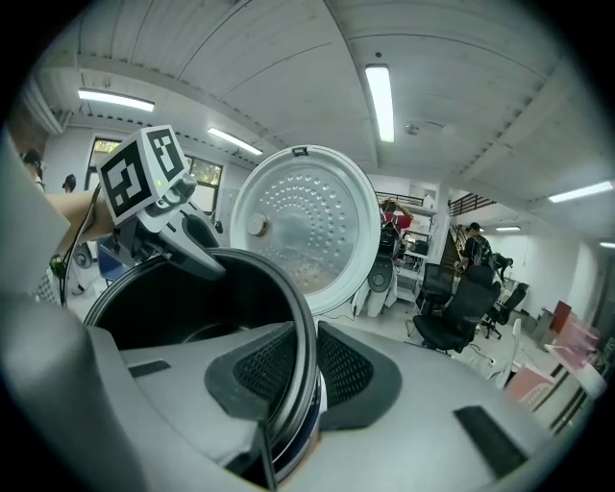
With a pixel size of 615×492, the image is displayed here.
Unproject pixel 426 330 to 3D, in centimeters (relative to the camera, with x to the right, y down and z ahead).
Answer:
(111.4, 74.7, 103.9)

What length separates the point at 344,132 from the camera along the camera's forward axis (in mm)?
2069

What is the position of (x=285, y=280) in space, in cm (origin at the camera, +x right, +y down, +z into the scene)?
(-2.0, 2.7, 13.0)

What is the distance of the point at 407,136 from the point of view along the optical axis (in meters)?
1.711

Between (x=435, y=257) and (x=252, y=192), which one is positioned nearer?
(x=252, y=192)

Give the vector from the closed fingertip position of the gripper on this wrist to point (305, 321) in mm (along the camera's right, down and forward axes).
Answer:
(5, 4, 4)

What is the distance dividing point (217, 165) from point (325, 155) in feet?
15.591

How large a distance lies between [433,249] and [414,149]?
1923 millimetres

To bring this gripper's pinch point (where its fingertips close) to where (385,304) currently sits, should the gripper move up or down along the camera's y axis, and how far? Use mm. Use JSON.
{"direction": "down", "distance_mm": 771}

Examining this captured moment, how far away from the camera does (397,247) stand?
5.451 ft

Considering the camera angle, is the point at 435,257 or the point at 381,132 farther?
the point at 435,257

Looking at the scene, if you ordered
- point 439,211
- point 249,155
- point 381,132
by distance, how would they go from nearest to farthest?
point 381,132 → point 439,211 → point 249,155

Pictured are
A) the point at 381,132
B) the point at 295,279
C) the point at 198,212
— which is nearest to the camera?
the point at 198,212

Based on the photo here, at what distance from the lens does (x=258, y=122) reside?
206.8 centimetres

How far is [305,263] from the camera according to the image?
0.226 m

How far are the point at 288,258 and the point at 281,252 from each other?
0.019m

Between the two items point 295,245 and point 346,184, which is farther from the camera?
point 295,245

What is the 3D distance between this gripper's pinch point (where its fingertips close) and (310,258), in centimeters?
12.3

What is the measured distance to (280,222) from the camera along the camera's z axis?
0.799ft

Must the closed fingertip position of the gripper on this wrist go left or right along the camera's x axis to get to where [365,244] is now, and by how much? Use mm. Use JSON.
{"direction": "right", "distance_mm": 83}

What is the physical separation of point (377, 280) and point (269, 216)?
6.041ft

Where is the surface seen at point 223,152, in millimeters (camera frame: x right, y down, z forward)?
(-2363, -2768, 3288)

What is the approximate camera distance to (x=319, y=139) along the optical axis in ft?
8.108

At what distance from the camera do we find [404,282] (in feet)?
9.597

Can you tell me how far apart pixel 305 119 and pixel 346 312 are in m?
3.145

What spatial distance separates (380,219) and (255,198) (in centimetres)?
22.1

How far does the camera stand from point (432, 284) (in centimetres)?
163.8
